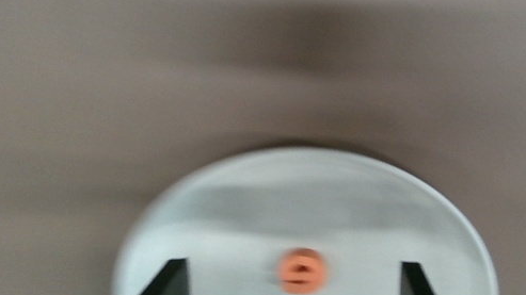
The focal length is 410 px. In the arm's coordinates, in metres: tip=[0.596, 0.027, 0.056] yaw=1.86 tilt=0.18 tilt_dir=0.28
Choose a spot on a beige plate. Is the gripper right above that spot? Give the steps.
Beige plate: at (205, 219)
Going straight down, the gripper lands at: (303, 207)
Offset right in the image ≈ -0.052 m
Offset up in the image ≈ -0.006 m
Image right, in the arm's axes = (cos(yaw), sin(yaw)) = (cos(1.86), sin(1.86)) = (-0.285, 0.958)
Image up, in the arm's axes = (-sin(yaw), cos(yaw)) = (-0.958, -0.285)
Move = offset right × image right + offset up × image up = -0.052 × (-0.285, 0.958) + (-0.006) × (-0.958, -0.285) = (0.021, -0.048) m
New position = tip + move = (0.596, 0.027) + (0.021, -0.048) = (0.617, -0.021) m
Length of the move = √(0.021² + (-0.048)²) = 0.052 m
Lined up (within 0.02 m)? 0.052 ≥ 0.02, so no
